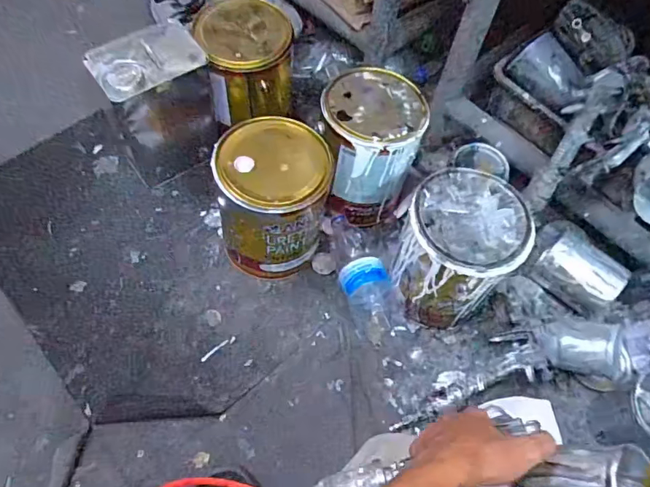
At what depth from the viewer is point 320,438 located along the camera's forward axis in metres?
0.686

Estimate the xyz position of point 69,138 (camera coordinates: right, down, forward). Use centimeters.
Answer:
(-46.2, -19.1, 87.5)

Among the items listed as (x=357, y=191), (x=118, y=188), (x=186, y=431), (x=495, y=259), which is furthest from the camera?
(x=118, y=188)

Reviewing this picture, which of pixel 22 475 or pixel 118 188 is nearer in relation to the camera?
pixel 22 475

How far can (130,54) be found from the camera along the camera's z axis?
70.0 centimetres

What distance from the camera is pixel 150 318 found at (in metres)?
0.755

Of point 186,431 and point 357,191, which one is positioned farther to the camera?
point 357,191

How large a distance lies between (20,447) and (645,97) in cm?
95.4

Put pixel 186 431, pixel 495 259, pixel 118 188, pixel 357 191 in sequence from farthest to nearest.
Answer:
1. pixel 118 188
2. pixel 357 191
3. pixel 186 431
4. pixel 495 259

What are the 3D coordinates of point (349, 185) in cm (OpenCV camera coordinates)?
(3.8, -9.2, 76.5)

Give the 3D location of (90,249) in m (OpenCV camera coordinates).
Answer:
(-0.390, 0.010, 0.804)

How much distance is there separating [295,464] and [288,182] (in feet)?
1.279

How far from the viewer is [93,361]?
713mm

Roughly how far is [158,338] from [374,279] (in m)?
0.342

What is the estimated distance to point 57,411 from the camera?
0.676 m

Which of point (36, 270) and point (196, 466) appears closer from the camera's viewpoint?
point (196, 466)

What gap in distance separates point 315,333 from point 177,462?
0.852 feet

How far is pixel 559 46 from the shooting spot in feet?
2.313

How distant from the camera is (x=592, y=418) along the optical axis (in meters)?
0.717

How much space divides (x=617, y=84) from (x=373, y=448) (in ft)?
1.838

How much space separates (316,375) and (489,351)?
0.908ft

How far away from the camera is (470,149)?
798mm

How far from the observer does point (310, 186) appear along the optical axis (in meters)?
0.638
